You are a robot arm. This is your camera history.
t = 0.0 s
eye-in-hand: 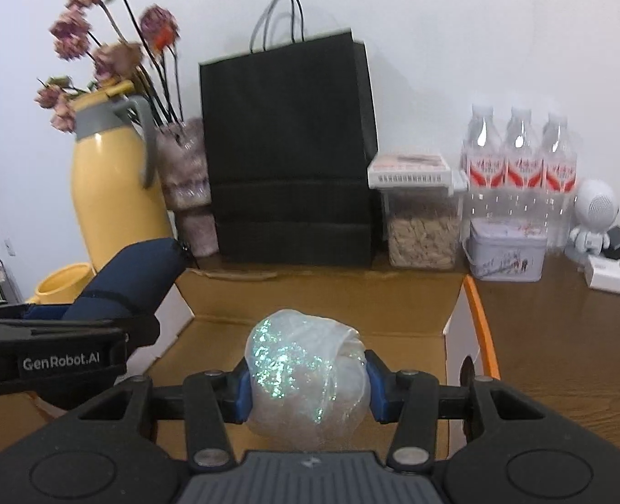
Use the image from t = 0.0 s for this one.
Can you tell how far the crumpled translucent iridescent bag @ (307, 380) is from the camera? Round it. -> 11 centimetres
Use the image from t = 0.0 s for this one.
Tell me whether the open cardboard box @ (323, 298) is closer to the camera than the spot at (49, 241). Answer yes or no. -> yes
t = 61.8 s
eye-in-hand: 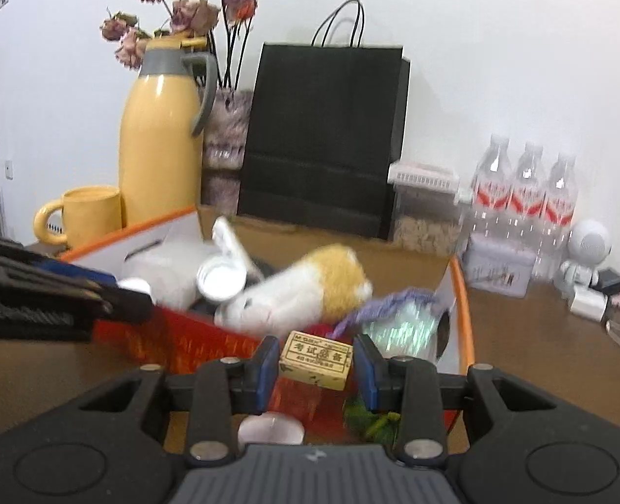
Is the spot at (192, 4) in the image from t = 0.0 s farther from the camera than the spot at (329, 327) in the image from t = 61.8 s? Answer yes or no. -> yes
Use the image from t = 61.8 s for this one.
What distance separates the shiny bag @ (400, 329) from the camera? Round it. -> 27 centimetres
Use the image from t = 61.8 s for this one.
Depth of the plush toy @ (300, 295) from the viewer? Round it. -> 27 centimetres
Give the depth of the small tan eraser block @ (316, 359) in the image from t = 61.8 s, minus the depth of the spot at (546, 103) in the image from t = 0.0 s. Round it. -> -26 centimetres
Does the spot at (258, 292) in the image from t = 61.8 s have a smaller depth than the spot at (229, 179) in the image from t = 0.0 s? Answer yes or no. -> yes
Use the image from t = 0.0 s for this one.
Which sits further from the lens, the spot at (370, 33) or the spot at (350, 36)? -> the spot at (370, 33)
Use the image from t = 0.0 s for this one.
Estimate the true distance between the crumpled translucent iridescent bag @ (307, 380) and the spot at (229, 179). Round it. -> 45 centimetres
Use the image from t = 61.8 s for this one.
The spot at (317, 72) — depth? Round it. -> 54 centimetres
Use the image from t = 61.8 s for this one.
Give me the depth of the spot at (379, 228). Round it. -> 56 centimetres
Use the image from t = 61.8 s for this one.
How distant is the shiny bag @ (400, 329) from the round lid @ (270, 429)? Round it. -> 13 centimetres
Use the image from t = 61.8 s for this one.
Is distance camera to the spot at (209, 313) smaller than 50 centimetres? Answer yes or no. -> yes
